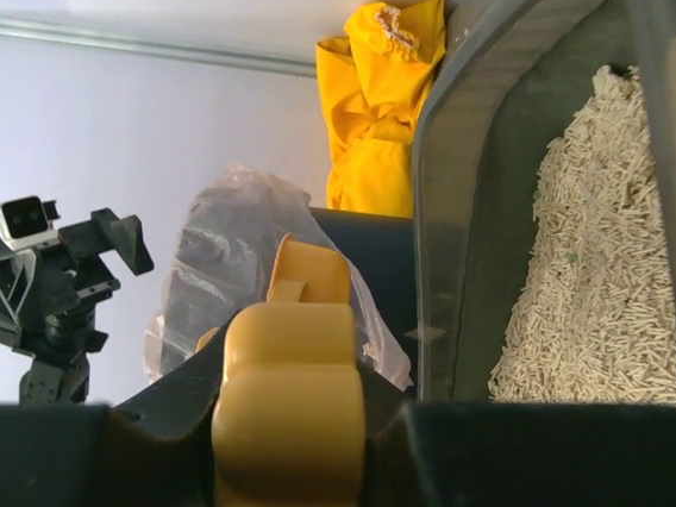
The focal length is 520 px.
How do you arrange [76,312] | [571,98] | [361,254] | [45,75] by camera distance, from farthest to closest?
[45,75] → [76,312] → [361,254] → [571,98]

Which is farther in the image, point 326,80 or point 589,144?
point 326,80

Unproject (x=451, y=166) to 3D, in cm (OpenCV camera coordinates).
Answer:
(7.0, -5.4, 32.8)

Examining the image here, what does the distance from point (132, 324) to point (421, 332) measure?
75.2cm

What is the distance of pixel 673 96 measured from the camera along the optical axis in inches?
5.07

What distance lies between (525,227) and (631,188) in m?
0.089

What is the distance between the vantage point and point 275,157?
0.984 m

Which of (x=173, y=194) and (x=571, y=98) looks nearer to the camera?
(x=571, y=98)

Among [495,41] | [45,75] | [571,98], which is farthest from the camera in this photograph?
[45,75]

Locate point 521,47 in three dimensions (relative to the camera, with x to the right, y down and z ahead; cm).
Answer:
(8.7, -9.9, 25.5)

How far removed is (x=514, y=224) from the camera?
13.83 inches

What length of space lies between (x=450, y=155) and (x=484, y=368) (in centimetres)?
14.3

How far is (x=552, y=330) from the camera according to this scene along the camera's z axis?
0.315 m

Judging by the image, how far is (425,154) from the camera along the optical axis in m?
0.319

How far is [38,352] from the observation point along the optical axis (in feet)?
1.780

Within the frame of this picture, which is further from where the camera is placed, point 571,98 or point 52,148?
point 52,148

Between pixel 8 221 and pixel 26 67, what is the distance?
1.832ft

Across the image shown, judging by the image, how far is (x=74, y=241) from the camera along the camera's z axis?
0.529 m

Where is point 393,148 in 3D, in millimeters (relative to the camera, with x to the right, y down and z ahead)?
(73, -142, 708)

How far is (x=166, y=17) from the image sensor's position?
84.1 centimetres

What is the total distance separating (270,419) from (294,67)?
979 millimetres

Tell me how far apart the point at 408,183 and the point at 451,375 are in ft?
1.323

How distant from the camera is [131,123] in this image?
940 mm
